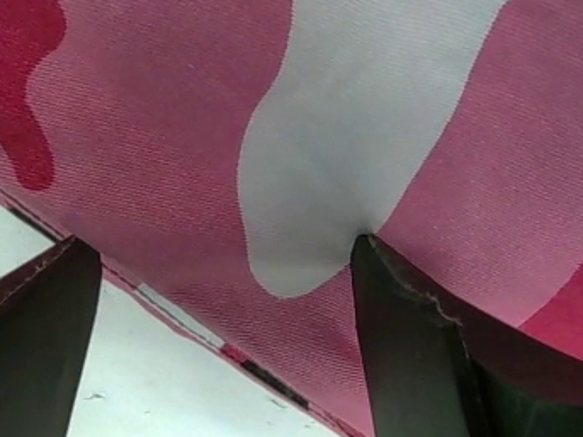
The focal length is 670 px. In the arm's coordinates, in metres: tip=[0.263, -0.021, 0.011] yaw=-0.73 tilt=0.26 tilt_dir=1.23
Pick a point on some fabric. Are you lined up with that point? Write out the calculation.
Fabric: at (240, 14)
Where the gripper would land: (225, 250)
Error right in the picture ≈ 0.004 m
Error up in the picture ≈ 0.059 m
Picture right, in the arm's axes = (cos(yaw), sin(yaw)) = (cos(-0.73), sin(-0.73)) = (0.745, -0.667)
Picture up, in the arm's axes = (-sin(yaw), cos(yaw)) = (0.667, 0.745)
Move = error right · picture right + error up · picture up = 0.004 · (0.745, -0.667) + 0.059 · (0.667, 0.745) = (0.042, 0.041) m
Goal = tip + move = (0.263, -0.021) + (0.042, 0.041) = (0.305, 0.020) m
Distance to move = √(0.042² + 0.041²) = 0.059 m
Lined up (within 0.02 m)? 0.059 ≥ 0.02, so no
